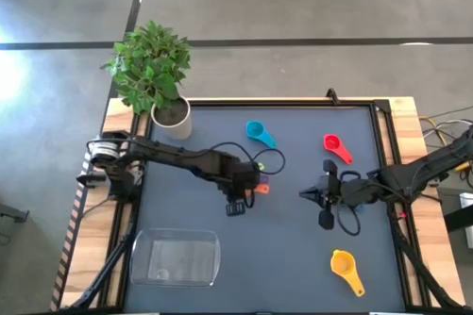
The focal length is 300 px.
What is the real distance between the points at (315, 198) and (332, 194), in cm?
8.0
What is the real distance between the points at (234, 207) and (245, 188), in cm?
6.7
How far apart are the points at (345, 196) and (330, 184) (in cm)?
6.0
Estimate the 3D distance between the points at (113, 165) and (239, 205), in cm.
36.6
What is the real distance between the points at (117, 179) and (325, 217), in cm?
57.2
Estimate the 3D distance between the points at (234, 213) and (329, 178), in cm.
30.1
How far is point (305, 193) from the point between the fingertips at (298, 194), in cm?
2.0
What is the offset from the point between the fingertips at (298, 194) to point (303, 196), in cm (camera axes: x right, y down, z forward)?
1.0, 0.2, -1.9
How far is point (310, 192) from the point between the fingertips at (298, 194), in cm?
3.4
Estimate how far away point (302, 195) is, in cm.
83.7
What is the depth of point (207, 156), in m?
0.764
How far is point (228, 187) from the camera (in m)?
0.860
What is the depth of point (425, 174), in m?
0.713
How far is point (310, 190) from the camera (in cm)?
83.2
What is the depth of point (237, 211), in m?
0.878
